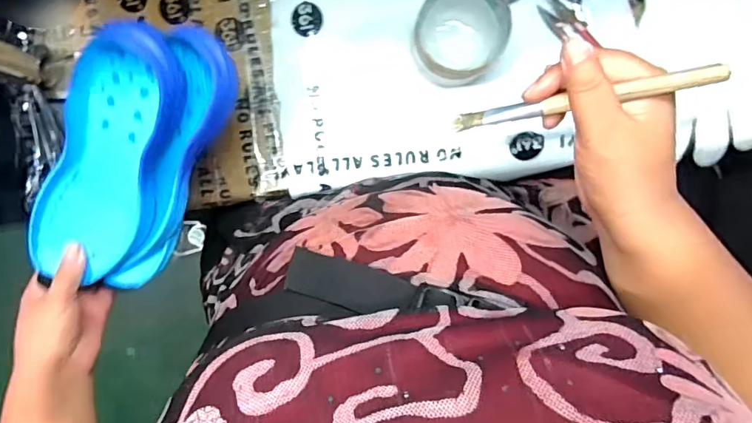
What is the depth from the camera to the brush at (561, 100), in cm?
29.6
